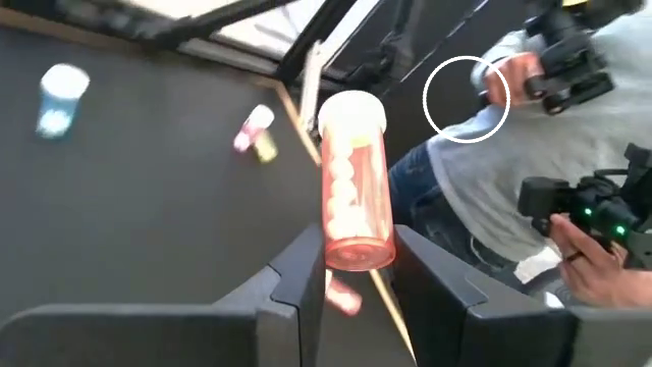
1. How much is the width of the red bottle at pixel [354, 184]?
2.3 cm
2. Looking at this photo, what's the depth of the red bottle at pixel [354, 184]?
11.0 cm
